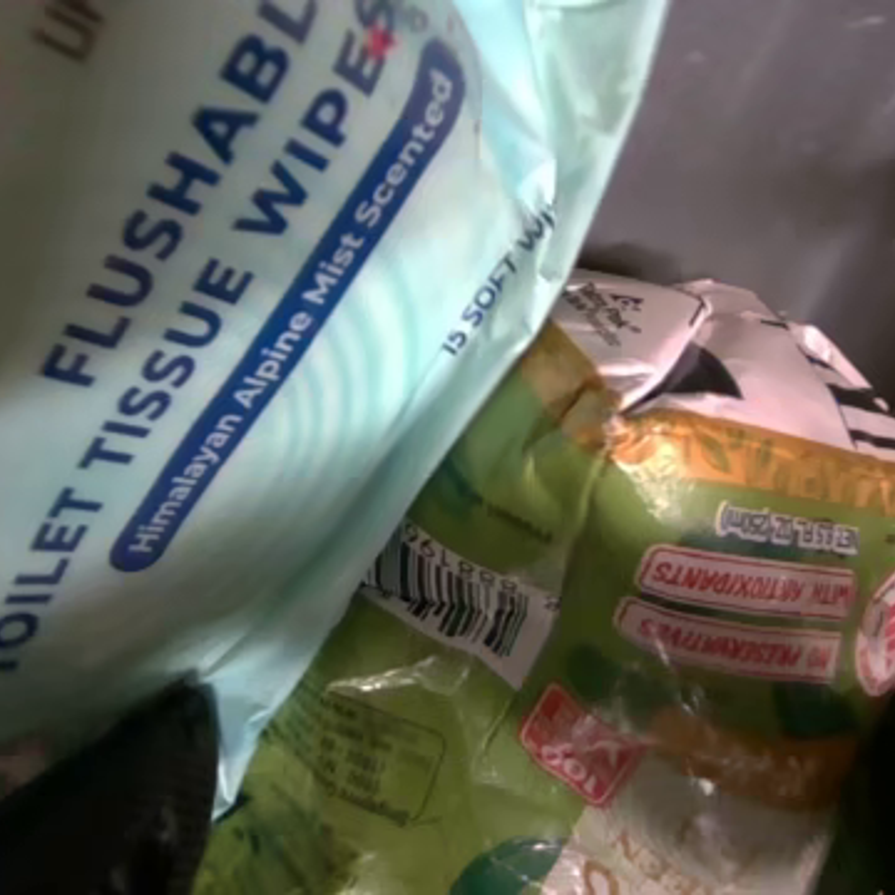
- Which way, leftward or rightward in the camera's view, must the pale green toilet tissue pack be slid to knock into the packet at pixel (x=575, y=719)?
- rightward
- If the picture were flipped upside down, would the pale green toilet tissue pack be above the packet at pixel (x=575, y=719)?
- no
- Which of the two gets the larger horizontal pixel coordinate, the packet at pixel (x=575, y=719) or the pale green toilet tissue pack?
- the packet
